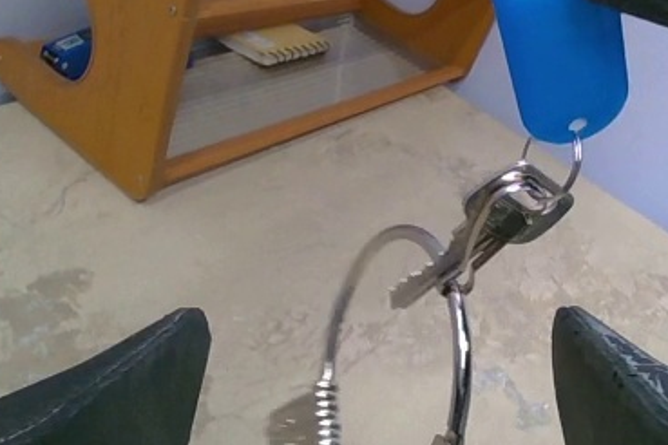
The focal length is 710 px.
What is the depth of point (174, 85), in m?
0.457
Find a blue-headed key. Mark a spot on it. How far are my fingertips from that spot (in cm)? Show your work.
Where the fingertips would meet: at (377, 323), depth ≈ 14.8 cm
Blue-headed key: at (562, 37), depth ≈ 12.7 cm
Ahead = object depth - fingertip depth = 12.7 - 14.8 = -2.1 cm
Right of the fingertips ≈ 3.4 cm
Down from the fingertips ≈ -5.5 cm
Straight-line distance = √(ahead² + right² + down²) = √((-2.1)² + 3.4² + (-5.5)²) = 6.8 cm
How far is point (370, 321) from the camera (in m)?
0.505
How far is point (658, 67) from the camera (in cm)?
76.6
